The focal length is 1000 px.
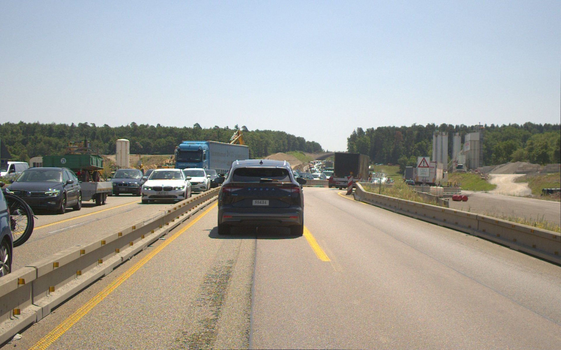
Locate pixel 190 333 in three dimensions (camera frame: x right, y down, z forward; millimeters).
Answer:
(-797, 1450, 8996)

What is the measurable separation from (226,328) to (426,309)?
2.56 metres

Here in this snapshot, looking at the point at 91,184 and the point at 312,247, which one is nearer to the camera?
the point at 312,247

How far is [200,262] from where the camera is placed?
1531 cm

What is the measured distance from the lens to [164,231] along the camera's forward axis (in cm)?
2010

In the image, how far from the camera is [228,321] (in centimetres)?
948

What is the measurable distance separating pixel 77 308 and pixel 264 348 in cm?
297

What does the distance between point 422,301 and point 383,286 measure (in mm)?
1338

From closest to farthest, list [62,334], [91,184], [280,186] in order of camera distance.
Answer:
[62,334] < [280,186] < [91,184]

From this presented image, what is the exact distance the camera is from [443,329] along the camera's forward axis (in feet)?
31.5

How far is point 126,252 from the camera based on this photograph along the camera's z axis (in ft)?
49.4

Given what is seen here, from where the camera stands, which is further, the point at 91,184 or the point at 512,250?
the point at 91,184

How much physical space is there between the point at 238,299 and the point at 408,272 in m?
4.00

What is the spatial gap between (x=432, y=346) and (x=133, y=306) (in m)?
3.55

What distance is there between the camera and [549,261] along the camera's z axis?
1752 cm

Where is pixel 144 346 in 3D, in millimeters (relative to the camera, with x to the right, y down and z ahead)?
(-1108, 1443, 8290)

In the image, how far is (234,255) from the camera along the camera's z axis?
16.5 m

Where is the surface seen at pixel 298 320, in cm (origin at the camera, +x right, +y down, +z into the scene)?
(19, 144, 976)

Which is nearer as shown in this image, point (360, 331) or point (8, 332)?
point (8, 332)

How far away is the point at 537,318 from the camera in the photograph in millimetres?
10323

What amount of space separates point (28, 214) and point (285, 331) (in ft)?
18.4

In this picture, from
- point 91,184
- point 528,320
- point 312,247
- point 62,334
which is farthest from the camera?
point 91,184

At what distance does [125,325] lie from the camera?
9.43 metres
